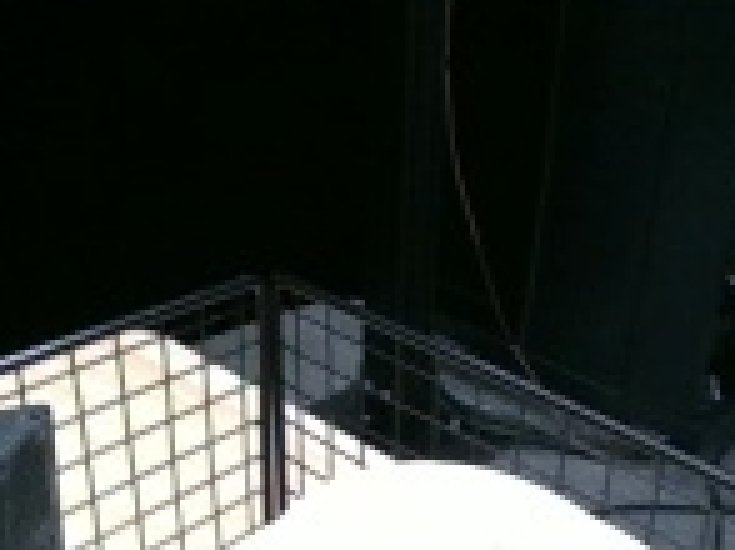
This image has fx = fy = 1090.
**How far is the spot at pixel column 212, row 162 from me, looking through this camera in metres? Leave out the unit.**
1.4

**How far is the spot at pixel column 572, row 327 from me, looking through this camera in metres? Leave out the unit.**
1.7

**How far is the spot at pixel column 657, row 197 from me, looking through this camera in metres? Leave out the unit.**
1.6

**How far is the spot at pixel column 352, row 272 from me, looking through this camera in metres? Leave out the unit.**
1.7

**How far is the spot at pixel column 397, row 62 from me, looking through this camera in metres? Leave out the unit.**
1.5

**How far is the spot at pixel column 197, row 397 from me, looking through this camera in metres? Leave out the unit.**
0.6

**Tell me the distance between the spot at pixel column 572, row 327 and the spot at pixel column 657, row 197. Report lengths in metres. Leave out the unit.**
0.3

